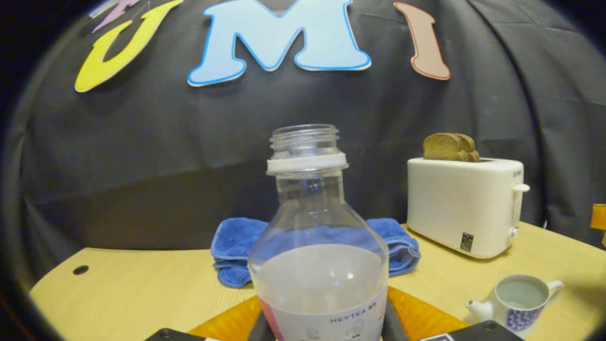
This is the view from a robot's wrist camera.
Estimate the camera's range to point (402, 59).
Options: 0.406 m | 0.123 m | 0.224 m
0.406 m
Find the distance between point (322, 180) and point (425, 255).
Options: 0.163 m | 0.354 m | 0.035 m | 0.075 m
0.354 m
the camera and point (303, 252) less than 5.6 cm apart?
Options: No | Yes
No
